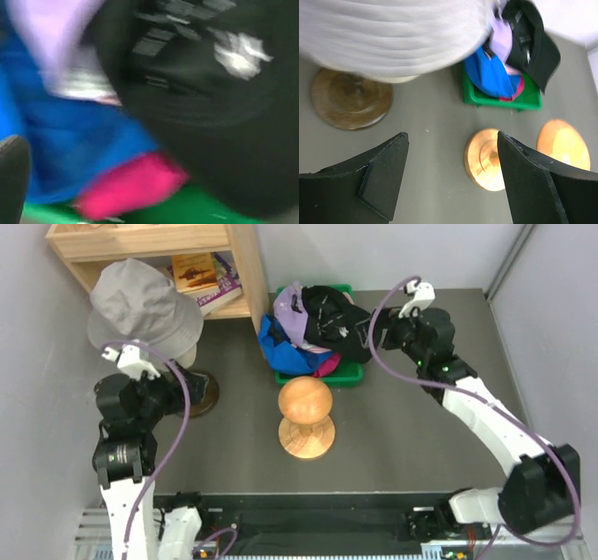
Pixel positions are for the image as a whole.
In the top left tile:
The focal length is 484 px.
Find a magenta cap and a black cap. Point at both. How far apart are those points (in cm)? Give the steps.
Magenta cap: at (132, 185), depth ≈ 35.5 cm
Black cap: at (242, 39), depth ≈ 36.8 cm
Difference across the image ≈ 13.6 cm
Depth difference = 36.8 - 35.5 = 1.3 cm
Total distance = sqrt(difference across the image^2 + depth difference^2) = sqrt(13.6^2 + 1.3^2) = 13.7 cm
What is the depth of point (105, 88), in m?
0.385
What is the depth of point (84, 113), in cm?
39.2
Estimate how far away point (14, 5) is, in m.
0.396
